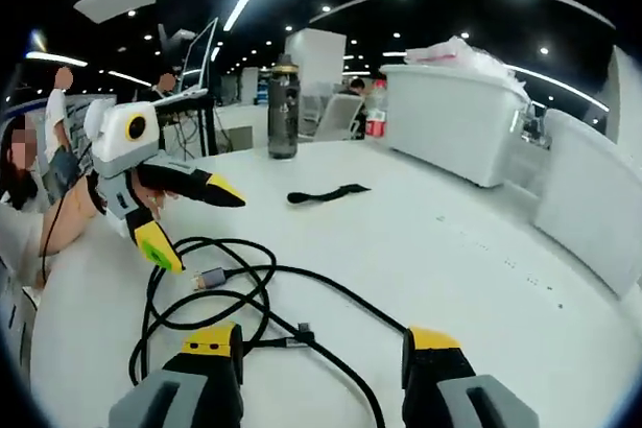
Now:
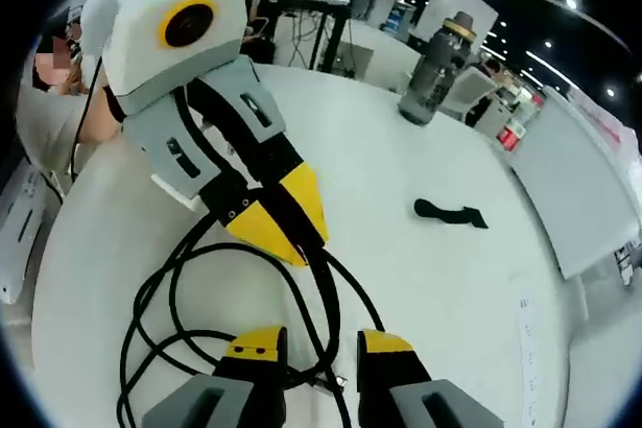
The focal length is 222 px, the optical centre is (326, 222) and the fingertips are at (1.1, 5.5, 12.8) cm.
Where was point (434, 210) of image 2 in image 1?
[309, 197]
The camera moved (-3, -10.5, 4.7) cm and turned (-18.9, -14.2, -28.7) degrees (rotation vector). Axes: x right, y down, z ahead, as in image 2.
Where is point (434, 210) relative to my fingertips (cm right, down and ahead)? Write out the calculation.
Match in image 1: (309, 197)
Lens distortion: small
Corrected for the turn = (309, 197) rotated by (18.9, 14.2, 28.7) degrees = (399, 127)
Disparity in y = 127 − 210 = -83 px
Pixels from centre = 127 − 222 = -95 px
Depth = (focal length × move down − pixels from centre × move ahead) ÷ disparity = (222 × (-10.5) − (-95) × 4.7) ÷ (-83) = (-2331 − (-446.5)) ÷ (-83) = -1884.5 ÷ (-83) = 22.7 cm
Right of the camera ≈ 12.1 cm
Down from the camera ≈ -1.4 cm
Offset = (right, down, depth) − fingertips = (12.1, -1.4, 22.7) − (1.1, 5.5, 12.8) = (11.0, -6.9, 9.9) cm
Between the fingers? no
